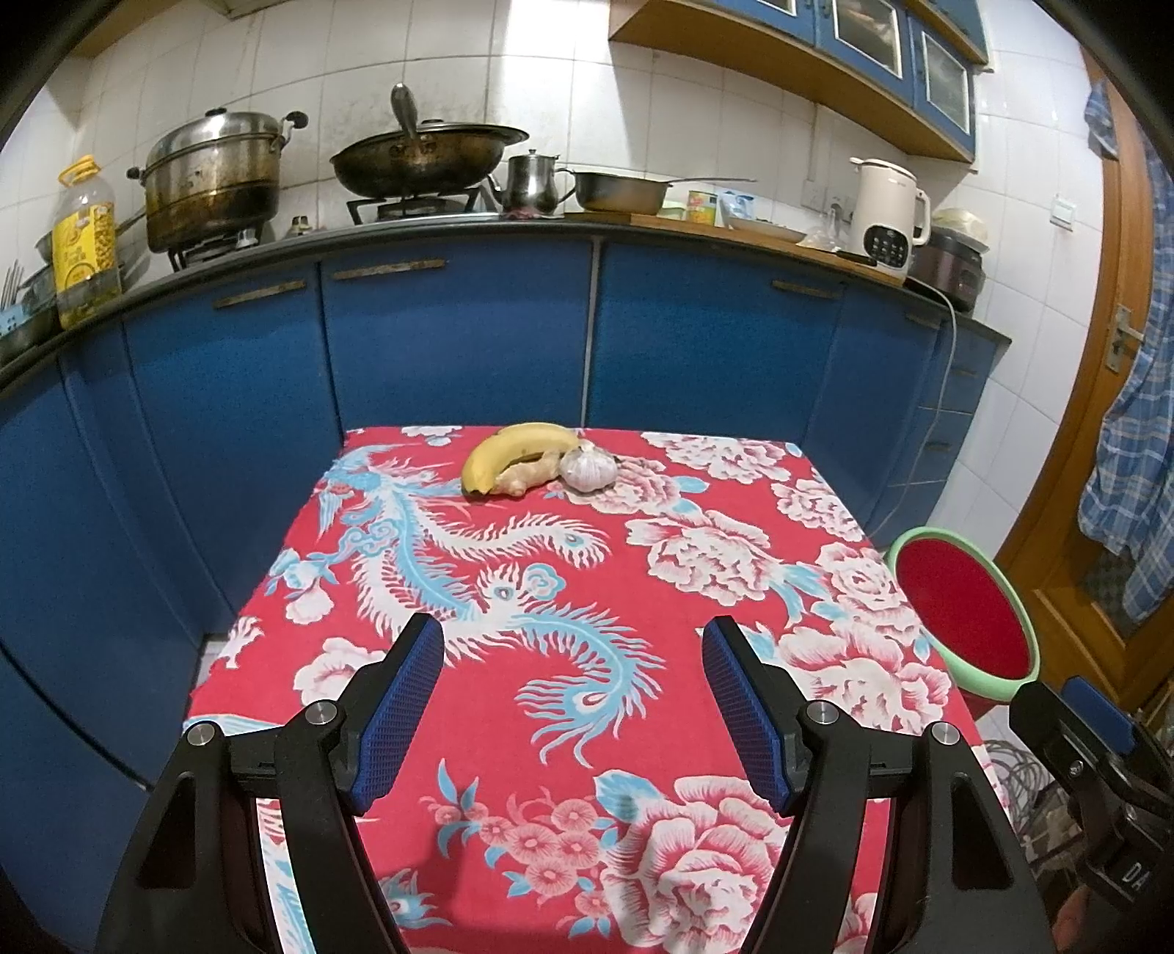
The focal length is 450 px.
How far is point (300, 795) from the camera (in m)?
0.050
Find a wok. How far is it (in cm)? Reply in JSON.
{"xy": [425, 158], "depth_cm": 52.2}
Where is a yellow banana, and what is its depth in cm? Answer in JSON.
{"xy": [513, 449], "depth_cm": 45.2}
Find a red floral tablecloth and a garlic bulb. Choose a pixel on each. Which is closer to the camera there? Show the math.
Red floral tablecloth: pixel (660, 572), depth ≈ 35.3 cm
Garlic bulb: pixel (587, 467), depth ≈ 42.2 cm
Compare the depths: 35.3 < 42.2
Answer: red floral tablecloth
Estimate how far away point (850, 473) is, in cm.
94.3
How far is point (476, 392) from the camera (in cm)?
63.9
